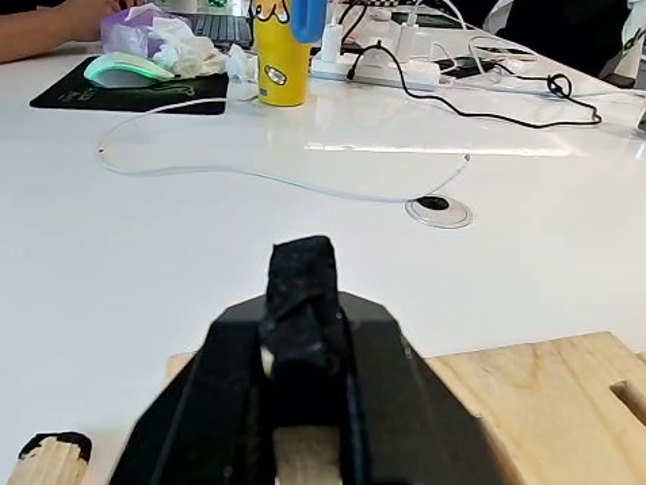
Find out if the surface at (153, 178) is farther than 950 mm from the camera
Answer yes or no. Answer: no
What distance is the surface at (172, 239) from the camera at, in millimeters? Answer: That's 308 mm.
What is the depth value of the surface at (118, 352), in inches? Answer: I'd say 9 in.
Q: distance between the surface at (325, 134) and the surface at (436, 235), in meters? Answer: Best guess: 0.23 m.
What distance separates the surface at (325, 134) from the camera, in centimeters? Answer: Around 52 cm.
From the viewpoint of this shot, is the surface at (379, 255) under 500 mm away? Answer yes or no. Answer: yes
